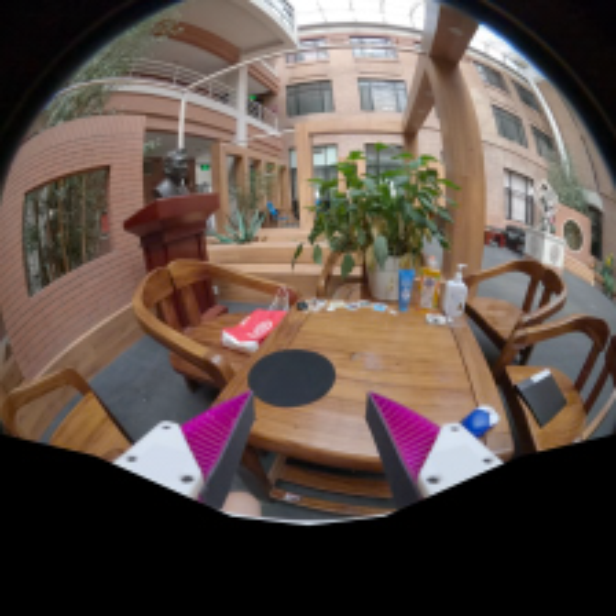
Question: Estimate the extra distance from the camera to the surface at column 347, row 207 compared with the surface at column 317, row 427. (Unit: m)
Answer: 0.73

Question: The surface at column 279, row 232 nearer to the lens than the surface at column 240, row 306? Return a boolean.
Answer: false

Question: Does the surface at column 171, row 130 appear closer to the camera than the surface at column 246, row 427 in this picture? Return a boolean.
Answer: false

